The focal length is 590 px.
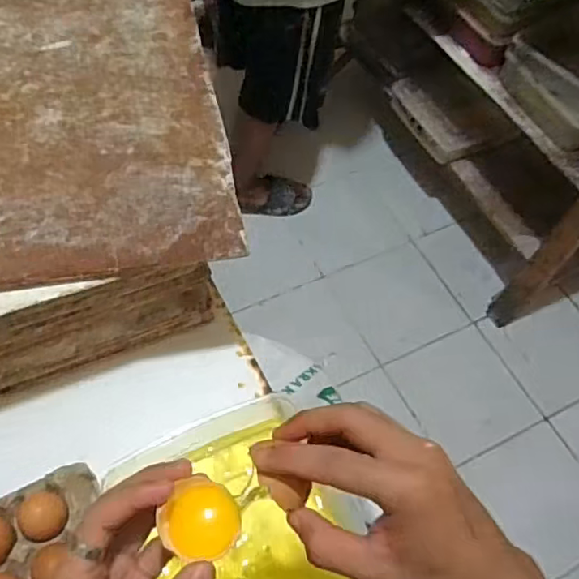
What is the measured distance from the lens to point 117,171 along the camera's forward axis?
55.7cm

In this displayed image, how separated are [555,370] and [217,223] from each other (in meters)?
1.269

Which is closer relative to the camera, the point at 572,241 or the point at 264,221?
the point at 572,241

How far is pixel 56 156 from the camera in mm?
557

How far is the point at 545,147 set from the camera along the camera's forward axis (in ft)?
4.374

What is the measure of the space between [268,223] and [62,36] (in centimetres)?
105.2

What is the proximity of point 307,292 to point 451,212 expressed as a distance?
1.757ft

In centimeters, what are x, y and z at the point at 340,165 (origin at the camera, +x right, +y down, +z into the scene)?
(14.8, -37.6, 183.3)

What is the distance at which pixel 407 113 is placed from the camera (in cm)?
163.7

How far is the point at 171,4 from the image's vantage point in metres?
0.693

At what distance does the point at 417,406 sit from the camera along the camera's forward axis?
4.920 feet

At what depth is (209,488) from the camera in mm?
316

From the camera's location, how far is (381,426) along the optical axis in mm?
307

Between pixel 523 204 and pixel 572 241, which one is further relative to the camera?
pixel 523 204

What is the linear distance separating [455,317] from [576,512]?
0.541 metres

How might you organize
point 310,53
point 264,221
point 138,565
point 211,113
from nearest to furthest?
1. point 138,565
2. point 211,113
3. point 310,53
4. point 264,221

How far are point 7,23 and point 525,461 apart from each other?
1.408 meters

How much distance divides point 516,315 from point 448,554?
1.421 m

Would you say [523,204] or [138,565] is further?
[523,204]

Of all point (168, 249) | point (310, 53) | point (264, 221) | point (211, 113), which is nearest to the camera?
point (168, 249)

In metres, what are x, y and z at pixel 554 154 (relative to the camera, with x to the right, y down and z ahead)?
(0.557, -0.285, 1.320)

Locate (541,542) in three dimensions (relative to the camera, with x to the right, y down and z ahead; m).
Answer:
(0.583, 0.596, 1.427)

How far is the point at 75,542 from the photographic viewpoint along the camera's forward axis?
28.0 centimetres
